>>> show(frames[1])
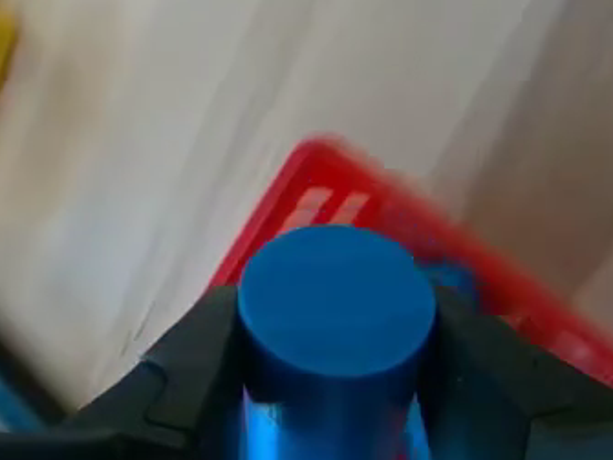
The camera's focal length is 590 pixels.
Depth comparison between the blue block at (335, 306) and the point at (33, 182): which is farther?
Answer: the point at (33, 182)
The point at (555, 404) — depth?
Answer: 2.6 inches
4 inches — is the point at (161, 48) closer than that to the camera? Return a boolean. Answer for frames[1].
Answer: false
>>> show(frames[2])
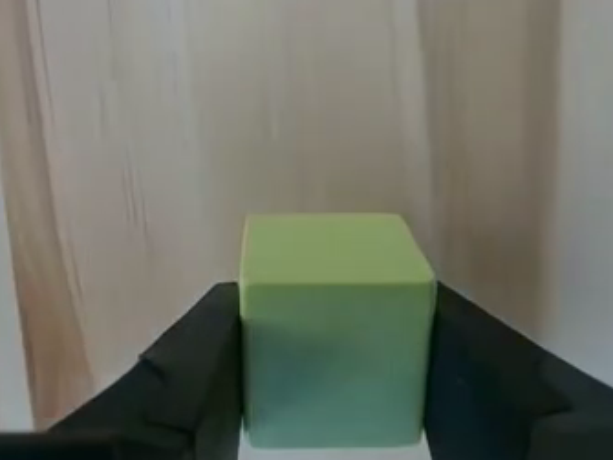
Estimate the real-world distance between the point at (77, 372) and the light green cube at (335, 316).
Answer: 2.8 inches
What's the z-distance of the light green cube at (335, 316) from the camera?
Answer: 3.5 inches
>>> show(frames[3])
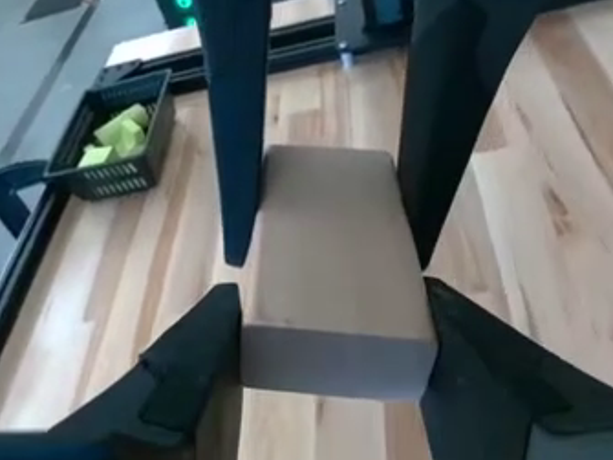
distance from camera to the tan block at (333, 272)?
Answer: 4.0 inches
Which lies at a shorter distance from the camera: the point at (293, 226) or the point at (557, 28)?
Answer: the point at (293, 226)
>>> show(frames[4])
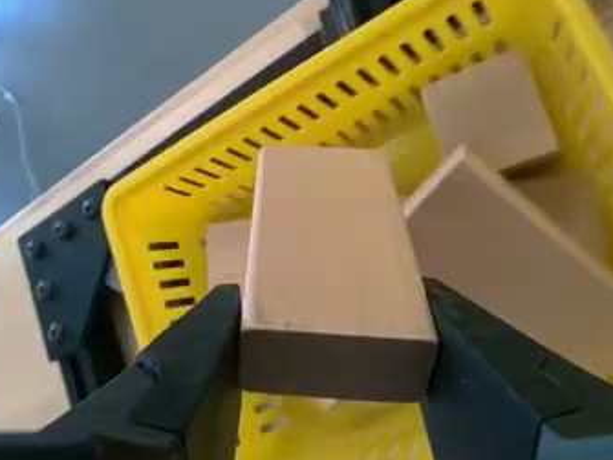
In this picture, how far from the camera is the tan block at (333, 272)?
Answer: 4.0 inches
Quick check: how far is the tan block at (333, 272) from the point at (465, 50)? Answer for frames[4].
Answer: 3.8 inches
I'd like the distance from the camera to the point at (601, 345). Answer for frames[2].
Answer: 5.3 inches
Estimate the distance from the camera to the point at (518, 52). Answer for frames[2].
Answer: 5.1 inches
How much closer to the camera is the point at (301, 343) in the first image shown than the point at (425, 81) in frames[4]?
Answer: 3.8 inches
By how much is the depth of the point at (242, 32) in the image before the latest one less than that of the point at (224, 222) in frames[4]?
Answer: 4.5 inches
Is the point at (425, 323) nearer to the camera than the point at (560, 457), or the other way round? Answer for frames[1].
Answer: the point at (560, 457)
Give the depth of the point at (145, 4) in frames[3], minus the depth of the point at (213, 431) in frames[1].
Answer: 125.0 inches
